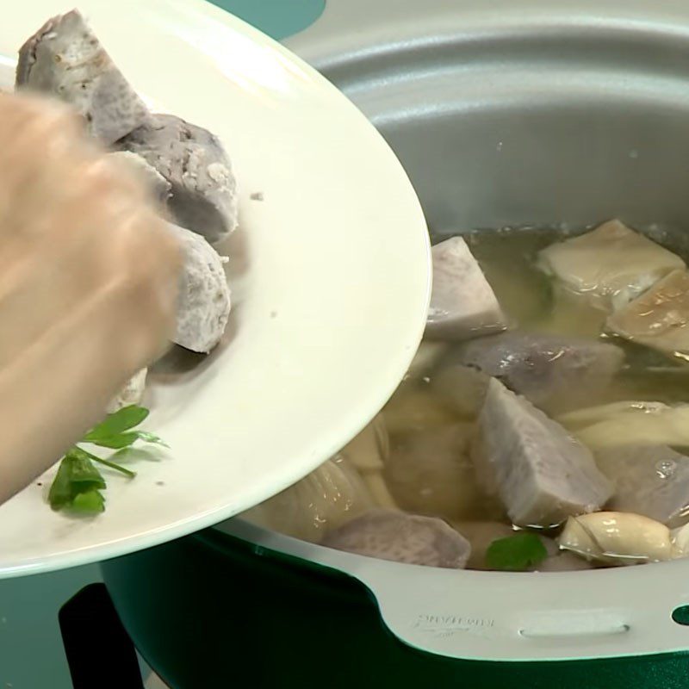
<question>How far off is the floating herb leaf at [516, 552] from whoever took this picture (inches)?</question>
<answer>Depth: 21.8 inches.</answer>
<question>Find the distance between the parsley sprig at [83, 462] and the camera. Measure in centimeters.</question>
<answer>About 42.4 centimeters from the camera.</answer>
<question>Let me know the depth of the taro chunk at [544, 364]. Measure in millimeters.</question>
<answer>About 654 millimeters.</answer>
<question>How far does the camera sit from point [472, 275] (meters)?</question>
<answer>It's 0.677 meters away.</answer>
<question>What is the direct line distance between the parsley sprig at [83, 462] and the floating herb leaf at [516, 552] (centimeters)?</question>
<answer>Roughly 18.3 centimeters in a straight line.</answer>
